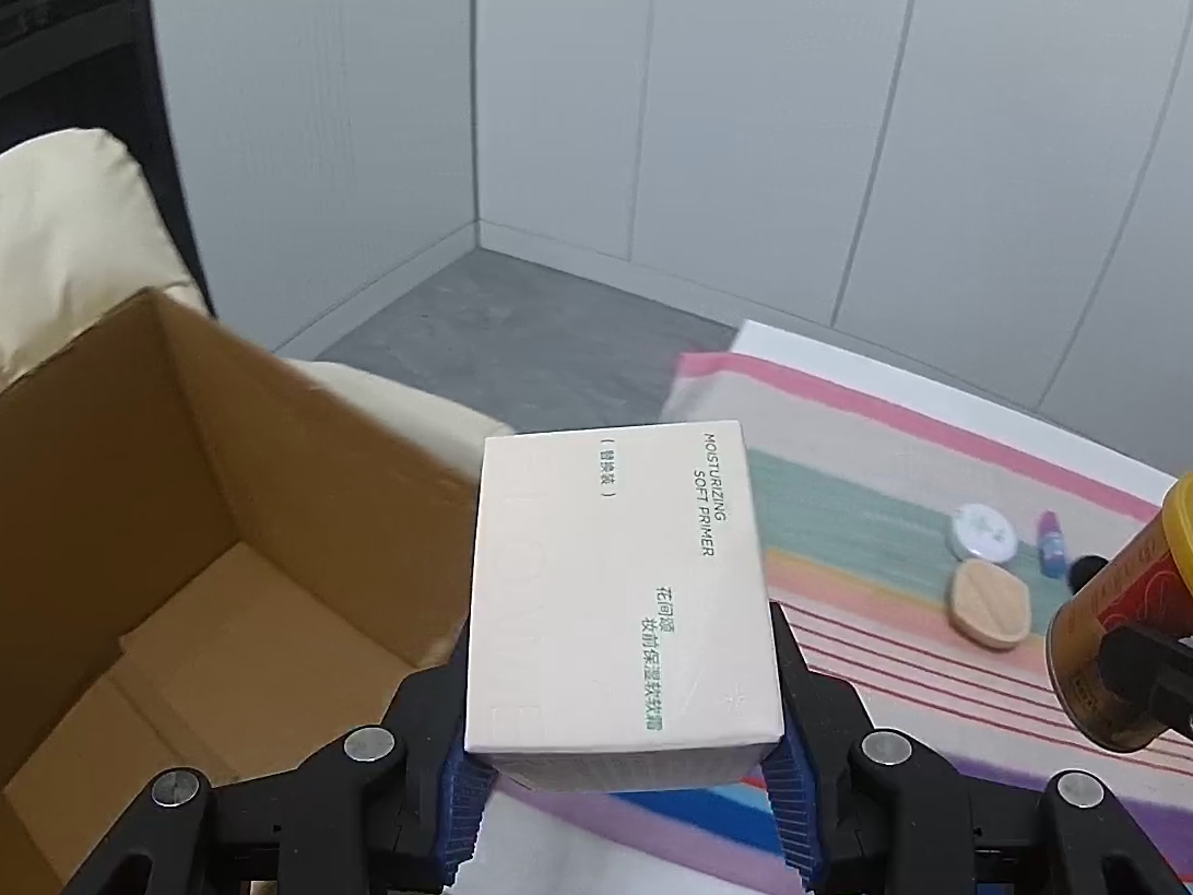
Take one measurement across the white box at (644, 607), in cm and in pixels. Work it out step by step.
True size ≈ 4.2 cm
Edges: (470, 619), (766, 599)
Apparent size = √((766 − 470)² + (619 − 599)²) = 297 px
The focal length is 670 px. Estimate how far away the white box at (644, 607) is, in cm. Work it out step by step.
Depth = focal length × true size / apparent size = 670 × 4.2 / 297 = 9.5 cm
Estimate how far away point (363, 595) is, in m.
0.369
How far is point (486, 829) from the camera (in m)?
0.294
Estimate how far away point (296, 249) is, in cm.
112.7
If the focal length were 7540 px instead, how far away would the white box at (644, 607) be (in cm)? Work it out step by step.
Depth = focal length × true size / apparent size = 7540 × 4.2 / 297 = 106.6 cm
